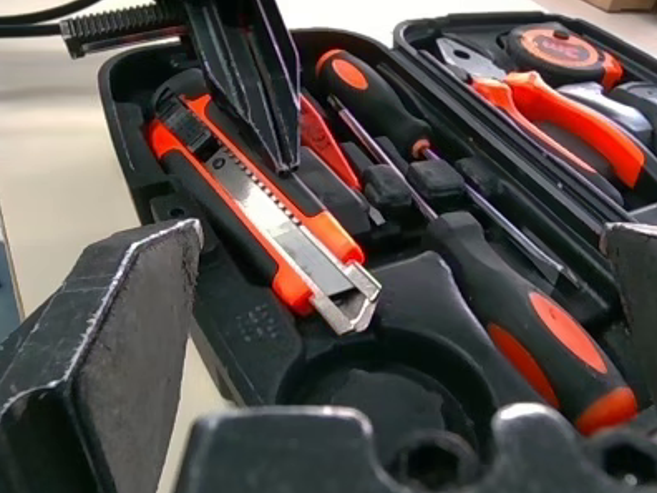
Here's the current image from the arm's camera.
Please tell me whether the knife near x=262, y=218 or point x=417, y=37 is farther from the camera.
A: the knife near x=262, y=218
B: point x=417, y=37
B

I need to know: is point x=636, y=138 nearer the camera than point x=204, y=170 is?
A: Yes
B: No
B

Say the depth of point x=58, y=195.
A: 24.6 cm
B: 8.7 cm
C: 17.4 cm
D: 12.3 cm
A

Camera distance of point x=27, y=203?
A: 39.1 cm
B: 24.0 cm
B

